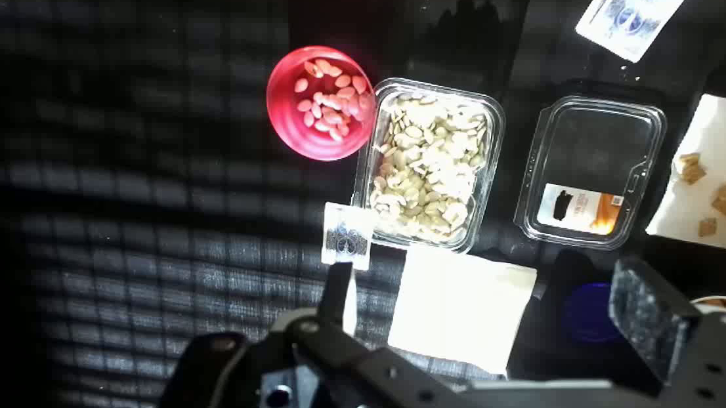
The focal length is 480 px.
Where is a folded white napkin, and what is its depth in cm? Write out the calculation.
Pixel: (462, 308)
Edge pixels: (398, 292), (519, 323)
Span in pixels = √((519 − 398)² + (323 − 292)²) = 125 px
True span ≈ 16.8 cm
Distance = focal length × true span ÷ span in pixels = 480 × 16.8 ÷ 125 = 64.5 cm
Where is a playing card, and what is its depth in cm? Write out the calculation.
Pixel: (347, 236)
Edge pixels: (323, 233), (372, 240)
Span in pixels = √((372 − 323)² + (240 − 233)²) = 49 px
True span ≈ 6.6 cm
Distance = focal length × true span ÷ span in pixels = 480 × 6.6 ÷ 49 = 64.7 cm
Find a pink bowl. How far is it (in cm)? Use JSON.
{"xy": [291, 126], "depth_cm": 56.4}
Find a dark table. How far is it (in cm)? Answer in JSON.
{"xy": [137, 177], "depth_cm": 64.3}
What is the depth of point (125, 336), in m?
0.765
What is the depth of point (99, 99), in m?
0.604
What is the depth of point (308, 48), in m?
0.489
